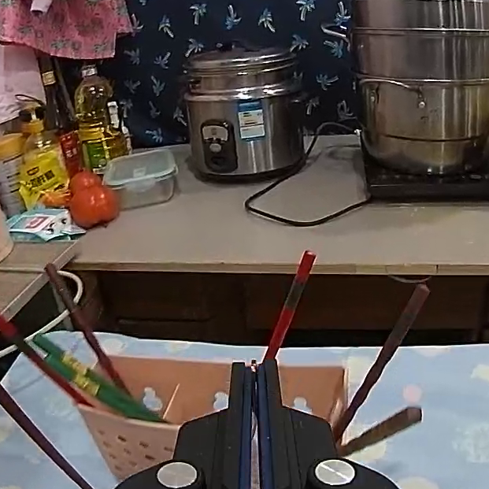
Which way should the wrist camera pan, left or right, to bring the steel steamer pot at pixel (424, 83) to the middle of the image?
right

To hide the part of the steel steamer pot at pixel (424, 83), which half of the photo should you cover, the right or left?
right

